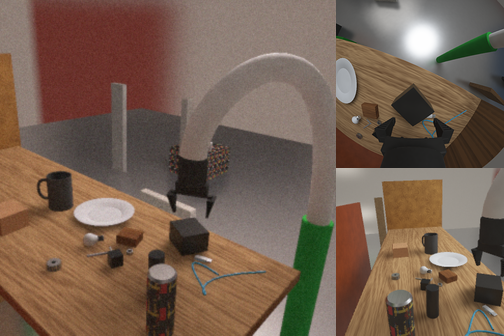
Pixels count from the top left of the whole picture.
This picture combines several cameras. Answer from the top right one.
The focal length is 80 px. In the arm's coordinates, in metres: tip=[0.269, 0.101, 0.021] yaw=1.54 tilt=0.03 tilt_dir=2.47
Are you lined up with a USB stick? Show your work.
USB stick: pixel (431, 116)
Going straight down, the gripper lands at: (414, 111)
Gap right in the picture ≈ 0.058 m
Gap up in the picture ≈ -0.047 m
Picture right, in the arm's axes = (cos(yaw), sin(yaw)) = (cos(1.54), sin(1.54)) = (0.031, 1.000)
Picture up, in the arm's axes = (-sin(yaw), cos(yaw)) = (-1.000, 0.031)
Move = gap right × picture right + gap up × picture up = 0.058 × (0.031, 1.000) + (-0.047) × (-1.000, 0.031) = (0.049, 0.057) m
Goal = tip + move = (0.269, 0.101) + (0.049, 0.057) = (0.318, 0.158) m
Length of the move = √(0.049² + 0.057²) = 0.075 m
Lined up (within 0.02 m)? 0.075 ≥ 0.02, so no
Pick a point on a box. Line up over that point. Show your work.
Box: pixel (412, 105)
Going straight down, the gripper lands at: (414, 111)
Gap right in the picture ≈ -0.005 m
Gap up in the picture ≈ 0.018 m
Picture right, in the arm's axes = (cos(yaw), sin(yaw)) = (cos(1.54), sin(1.54)) = (0.031, 1.000)
Picture up, in the arm's axes = (-sin(yaw), cos(yaw)) = (-1.000, 0.031)
Move = gap right × picture right + gap up × picture up = -0.005 × (0.031, 1.000) + 0.018 × (-1.000, 0.031) = (-0.018, -0.004) m
Goal = tip + move = (0.269, 0.101) + (-0.018, -0.004) = (0.251, 0.097) m
Length of the move = √((-0.018)² + (-0.004)²) = 0.018 m
Lined up already (within 0.02 m)? 0.018 < 0.02, so yes
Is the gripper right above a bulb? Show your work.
Bulb: pixel (356, 119)
Going straight down, the gripper lands at: (414, 111)
Gap right in the picture ≈ -0.231 m
Gap up in the picture ≈ -0.079 m
Picture right, in the arm's axes = (cos(yaw), sin(yaw)) = (cos(1.54), sin(1.54)) = (0.031, 1.000)
Picture up, in the arm's axes = (-sin(yaw), cos(yaw)) = (-1.000, 0.031)
Move = gap right × picture right + gap up × picture up = -0.231 × (0.031, 1.000) + (-0.079) × (-1.000, 0.031) = (0.072, -0.233) m
Goal = tip + move = (0.269, 0.101) + (0.072, -0.233) = (0.341, -0.132) m
Length of the move = √(0.072² + (-0.233)²) = 0.244 m
Lined up (within 0.02 m)? 0.244 ≥ 0.02, so no
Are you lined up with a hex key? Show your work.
Hex key: pixel (368, 124)
Going straight down, the gripper lands at: (414, 111)
Gap right in the picture ≈ -0.188 m
Gap up in the picture ≈ -0.110 m
Picture right, in the arm's axes = (cos(yaw), sin(yaw)) = (cos(1.54), sin(1.54)) = (0.031, 1.000)
Picture up, in the arm's axes = (-sin(yaw), cos(yaw)) = (-1.000, 0.031)
Move = gap right × picture right + gap up × picture up = -0.188 × (0.031, 1.000) + (-0.110) × (-1.000, 0.031) = (0.104, -0.191) m
Goal = tip + move = (0.269, 0.101) + (0.104, -0.191) = (0.373, -0.090) m
Length of the move = √(0.104² + (-0.191)²) = 0.217 m
Lined up (within 0.02 m)? 0.217 ≥ 0.02, so no
